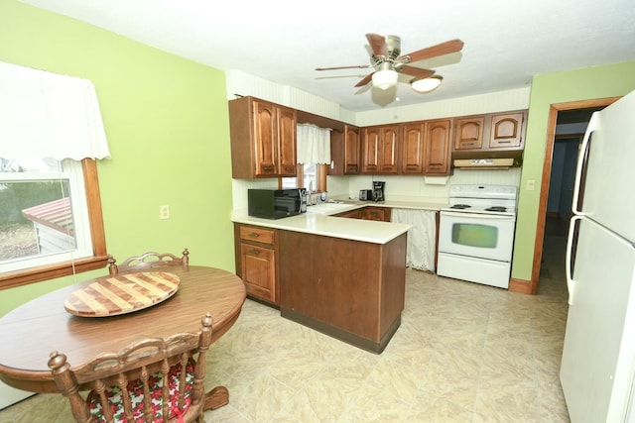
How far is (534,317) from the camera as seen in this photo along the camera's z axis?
2572 mm

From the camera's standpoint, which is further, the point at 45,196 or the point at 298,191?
the point at 298,191

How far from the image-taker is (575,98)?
2662mm

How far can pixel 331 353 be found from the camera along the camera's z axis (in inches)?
82.2

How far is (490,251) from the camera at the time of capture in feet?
10.5

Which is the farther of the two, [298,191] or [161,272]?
[298,191]

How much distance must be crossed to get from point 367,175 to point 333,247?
8.85ft

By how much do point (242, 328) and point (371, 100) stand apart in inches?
130

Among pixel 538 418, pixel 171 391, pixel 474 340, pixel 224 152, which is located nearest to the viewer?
pixel 171 391

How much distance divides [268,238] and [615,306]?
224 cm

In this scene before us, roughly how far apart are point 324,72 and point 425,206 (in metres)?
2.18

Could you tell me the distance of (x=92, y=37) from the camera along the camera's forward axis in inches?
74.3

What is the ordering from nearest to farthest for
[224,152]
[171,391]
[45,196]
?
[171,391] < [45,196] < [224,152]

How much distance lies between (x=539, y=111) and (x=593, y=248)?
2206 millimetres

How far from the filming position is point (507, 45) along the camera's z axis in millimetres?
2154

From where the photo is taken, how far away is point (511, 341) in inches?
87.2

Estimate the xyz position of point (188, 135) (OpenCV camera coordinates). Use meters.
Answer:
(-1.19, -0.70, 2.47)

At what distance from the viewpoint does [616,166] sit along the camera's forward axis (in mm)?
1123

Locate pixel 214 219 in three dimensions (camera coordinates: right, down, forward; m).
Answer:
(-1.05, 0.08, 2.75)

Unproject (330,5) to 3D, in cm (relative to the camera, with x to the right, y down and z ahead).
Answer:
(8, -127, 166)

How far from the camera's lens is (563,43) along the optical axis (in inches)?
83.4

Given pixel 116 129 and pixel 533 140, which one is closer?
pixel 116 129

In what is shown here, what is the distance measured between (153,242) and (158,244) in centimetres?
5
